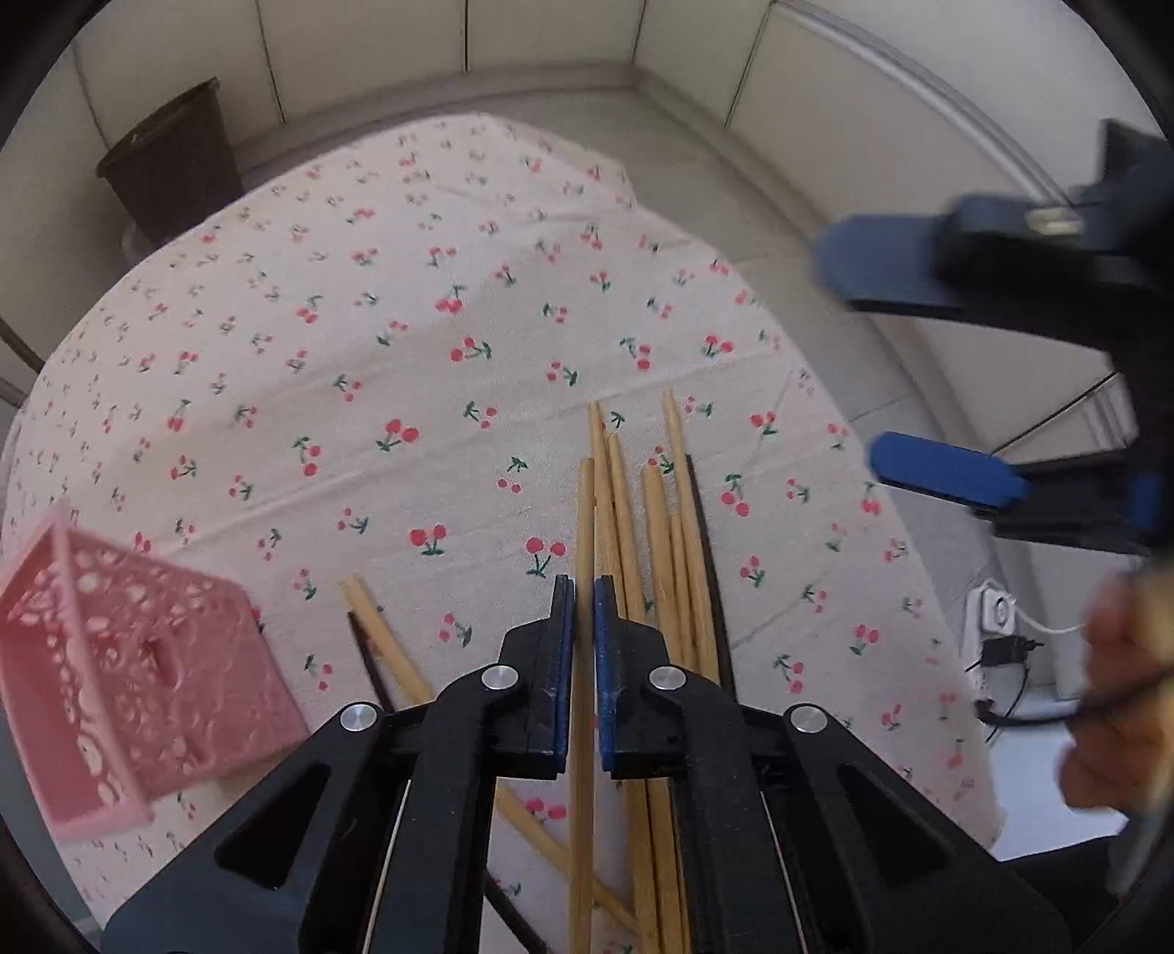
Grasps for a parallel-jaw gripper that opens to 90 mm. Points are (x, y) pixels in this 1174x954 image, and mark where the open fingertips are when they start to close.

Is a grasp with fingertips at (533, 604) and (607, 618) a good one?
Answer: No

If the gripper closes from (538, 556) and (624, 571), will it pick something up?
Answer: Yes

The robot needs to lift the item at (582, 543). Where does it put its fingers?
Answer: [[531, 547], [635, 550]]

